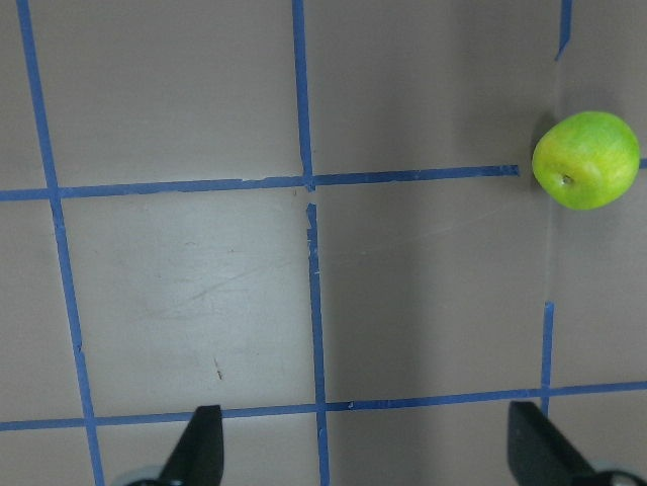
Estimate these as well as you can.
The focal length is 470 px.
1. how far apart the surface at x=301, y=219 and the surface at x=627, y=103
around 13.0 inches
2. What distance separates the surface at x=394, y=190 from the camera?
around 17.8 inches
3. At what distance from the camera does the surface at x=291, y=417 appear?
around 19.6 inches
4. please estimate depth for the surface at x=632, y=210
around 18.4 inches
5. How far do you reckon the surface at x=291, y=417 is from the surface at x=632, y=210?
around 16.0 inches
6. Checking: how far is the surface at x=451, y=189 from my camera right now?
around 17.9 inches
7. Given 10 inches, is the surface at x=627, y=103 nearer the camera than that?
no
